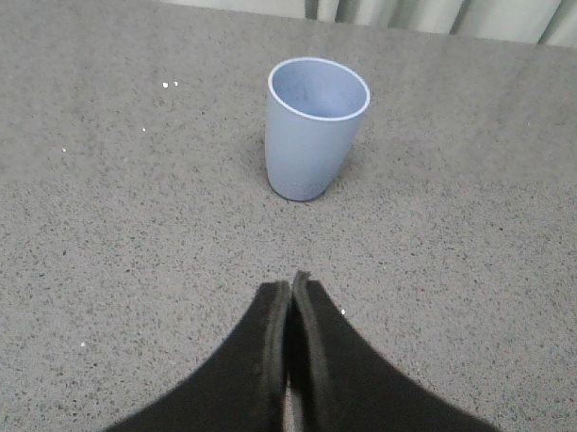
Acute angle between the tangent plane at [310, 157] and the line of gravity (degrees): 7
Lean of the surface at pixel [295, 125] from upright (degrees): 5
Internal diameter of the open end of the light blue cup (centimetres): 7.5
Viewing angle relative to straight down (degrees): 40
